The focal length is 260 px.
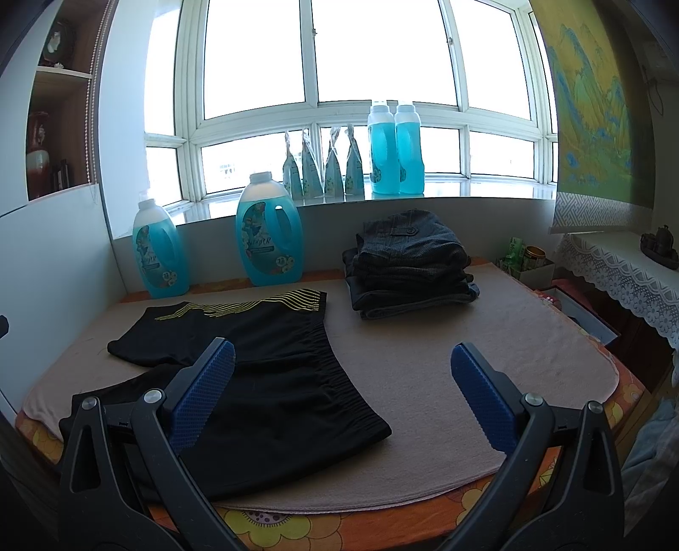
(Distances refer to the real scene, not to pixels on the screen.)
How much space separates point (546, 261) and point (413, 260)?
55.9 centimetres

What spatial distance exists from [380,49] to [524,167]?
124.9 cm

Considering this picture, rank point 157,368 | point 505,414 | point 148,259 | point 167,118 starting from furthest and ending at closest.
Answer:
1. point 167,118
2. point 148,259
3. point 157,368
4. point 505,414

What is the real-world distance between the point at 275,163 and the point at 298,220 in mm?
886

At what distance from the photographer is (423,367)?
1.137 ft

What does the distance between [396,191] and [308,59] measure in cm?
104.2

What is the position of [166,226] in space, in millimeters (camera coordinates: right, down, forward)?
(-472, -112, 591)

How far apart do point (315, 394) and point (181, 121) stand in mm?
1549

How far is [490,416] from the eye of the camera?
0.232 ft

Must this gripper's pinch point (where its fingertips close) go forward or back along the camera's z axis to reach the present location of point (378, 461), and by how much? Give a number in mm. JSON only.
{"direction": "forward", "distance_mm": 87}

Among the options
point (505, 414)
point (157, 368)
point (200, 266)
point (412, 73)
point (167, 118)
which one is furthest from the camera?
point (412, 73)

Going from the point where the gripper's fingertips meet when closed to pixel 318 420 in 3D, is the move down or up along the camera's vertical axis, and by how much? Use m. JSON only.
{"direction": "down", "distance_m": 0.140}

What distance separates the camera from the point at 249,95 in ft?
3.81

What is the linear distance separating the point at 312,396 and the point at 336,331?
0.17m

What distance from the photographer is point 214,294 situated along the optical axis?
0.62 metres

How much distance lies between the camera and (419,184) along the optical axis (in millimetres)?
735

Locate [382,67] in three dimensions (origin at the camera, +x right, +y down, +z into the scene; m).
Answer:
(0.239, -1.161, 1.169)

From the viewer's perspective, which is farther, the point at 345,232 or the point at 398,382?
the point at 345,232

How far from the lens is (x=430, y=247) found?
465 millimetres

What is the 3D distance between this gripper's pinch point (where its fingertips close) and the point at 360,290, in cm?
35.8

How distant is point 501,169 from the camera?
142.6 centimetres

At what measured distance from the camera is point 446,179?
4.457 ft

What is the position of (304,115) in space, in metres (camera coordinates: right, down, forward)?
(-0.193, -0.816, 1.215)

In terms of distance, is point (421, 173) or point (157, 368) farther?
point (421, 173)

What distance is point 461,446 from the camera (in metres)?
0.21

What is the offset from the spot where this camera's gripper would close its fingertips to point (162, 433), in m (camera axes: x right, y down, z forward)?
(-0.052, 0.010, -0.079)

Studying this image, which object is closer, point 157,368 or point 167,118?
point 157,368
